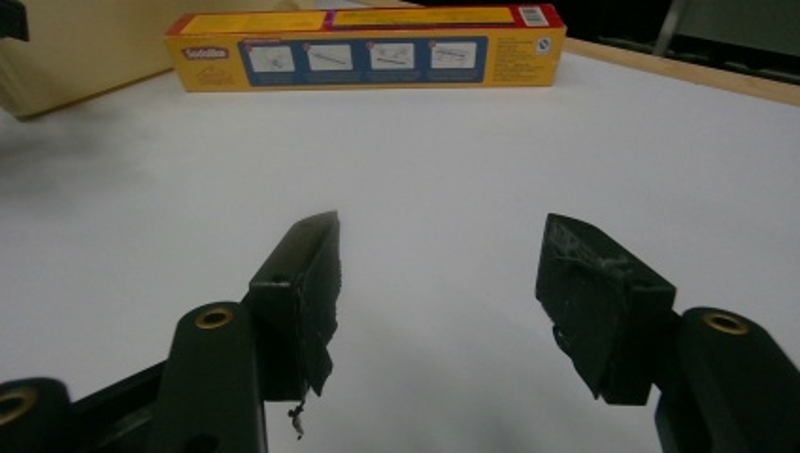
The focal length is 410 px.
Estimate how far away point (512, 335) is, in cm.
19.3
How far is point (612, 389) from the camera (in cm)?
7.6
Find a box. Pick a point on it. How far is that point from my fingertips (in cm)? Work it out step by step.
Where the fingertips would meet: pixel (431, 257), depth ≈ 11.2 cm
Box: pixel (465, 46), depth ≈ 33.8 cm
Ahead = object depth − fingertip depth = 33.8 − 11.2 = 22.6 cm
Right of the fingertips ≈ 4.6 cm
Down from the fingertips ≈ -15.8 cm
Straight-line distance = √(ahead² + right² + down²) = √(22.6² + 4.6² + (-15.8)²) = 28.0 cm
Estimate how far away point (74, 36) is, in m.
0.34
